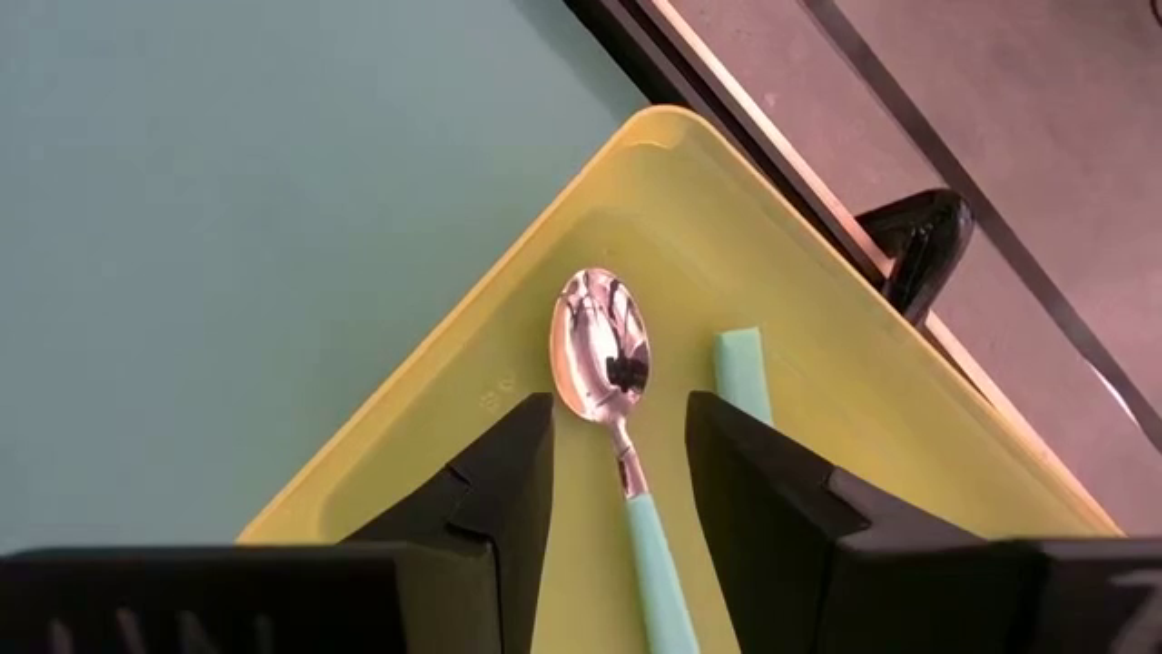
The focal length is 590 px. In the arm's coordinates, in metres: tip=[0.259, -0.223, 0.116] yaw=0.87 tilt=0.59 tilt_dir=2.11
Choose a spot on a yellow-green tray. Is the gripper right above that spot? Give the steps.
Yellow-green tray: pixel (456, 427)
Where the gripper would land: (539, 438)
Offset right in the picture ≈ -0.030 m
Offset up in the picture ≈ 0.003 m
Picture right, in the arm's axes = (cos(yaw), sin(yaw)) = (cos(0.87), sin(0.87)) = (0.645, 0.764)
Picture up, in the arm's axes = (-sin(yaw), cos(yaw)) = (-0.764, 0.645)
Move = offset right · picture right + offset up · picture up = -0.030 · (0.645, 0.764) + 0.003 · (-0.764, 0.645) = (-0.022, -0.021) m
Goal = tip + move = (0.259, -0.223) + (-0.022, -0.021) = (0.237, -0.244) m
Length of the move = √((-0.022)² + (-0.021)²) = 0.030 m
Lined up (within 0.02 m)? 0.030 ≥ 0.02, so no
